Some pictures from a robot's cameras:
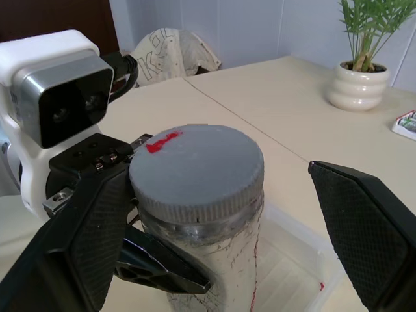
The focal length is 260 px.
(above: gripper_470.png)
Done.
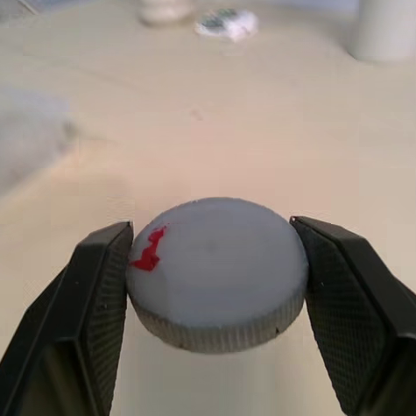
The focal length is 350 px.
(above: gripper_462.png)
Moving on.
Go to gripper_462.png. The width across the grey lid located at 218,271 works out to 4.4 cm.
